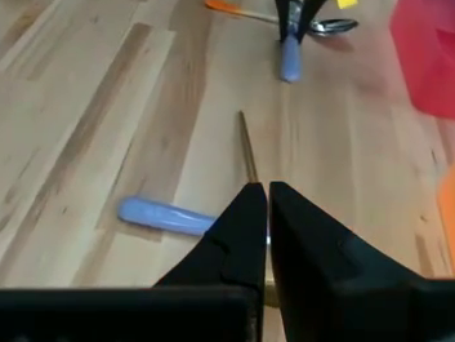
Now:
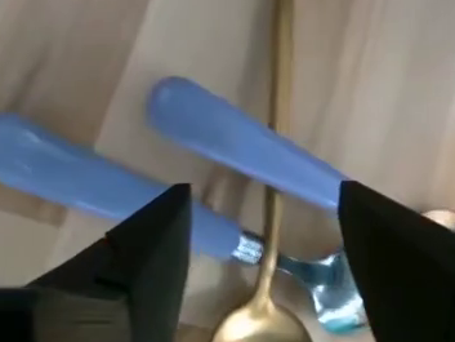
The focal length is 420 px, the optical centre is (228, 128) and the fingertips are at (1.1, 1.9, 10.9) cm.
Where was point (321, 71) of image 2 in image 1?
[272, 168]
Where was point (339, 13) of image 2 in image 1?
[274, 145]
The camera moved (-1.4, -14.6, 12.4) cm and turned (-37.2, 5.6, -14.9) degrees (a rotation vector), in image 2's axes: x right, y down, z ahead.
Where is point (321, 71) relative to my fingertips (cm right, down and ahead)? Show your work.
Match in image 1: (272, 168)
Lens distortion: small
Corrected for the turn = (272, 168) rotated by (37.2, -5.6, 14.9) degrees = (260, -121)
Shift in y = -121 − 71 = -192 px
Pixels from centre = -121 − 128 = -249 px
Depth = (focal length × move down − pixels from centre × move ahead) ÷ shift = (420 × (-14.6) − (-249) × 12.4) ÷ (-192) = (-6132 − (-3087.6)) ÷ (-192) = -3044.4 ÷ (-192) = 15.9 cm
Right of the camera = (x − centre x) × depth ÷ focal length = (321 − 228) × 15.9 ÷ 420 = 3.5 cm
Down from the camera = (y − centre y) × depth ÷ focal length = (71 − 128) × 15.9 ÷ 420 = -2.2 cm
Offset = (right, down, depth) − fingertips = (3.5, -2.2, 15.9) − (1.1, 1.9, 10.9) = (2.4, -4.1, 5.0) cm
Would closing now pinch that exact spot? no
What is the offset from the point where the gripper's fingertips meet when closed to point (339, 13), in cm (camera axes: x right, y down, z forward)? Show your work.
Match in image 1: (274, 145)
Lens distortion: small
Corrected for the turn = (274, 145) rotated by (37.2, -5.6, 14.9) degrees = (271, -151)
Shift in y = -151 − 13 = -164 px
Pixels from centre = -151 − 128 = -279 px
Depth = (focal length × move down − pixels from centre × move ahead) ÷ shift = (420 × (-14.6) − (-279) × 12.4) ÷ (-164) = (-6132 − (-3459.6)) ÷ (-164) = -2672.4 ÷ (-164) = 16.3 cm
Right of the camera = (x − centre x) × depth ÷ focal length = (339 − 228) × 16.3 ÷ 420 = 4.3 cm
Down from the camera = (y − centre y) × depth ÷ focal length = (13 − 128) × 16.3 ÷ 420 = -4.5 cm
Offset = (right, down, depth) − fingertips = (4.3, -4.5, 16.3) − (1.1, 1.9, 10.9) = (3.2, -6.4, 5.4) cm
Would closing now pinch that exact spot? no
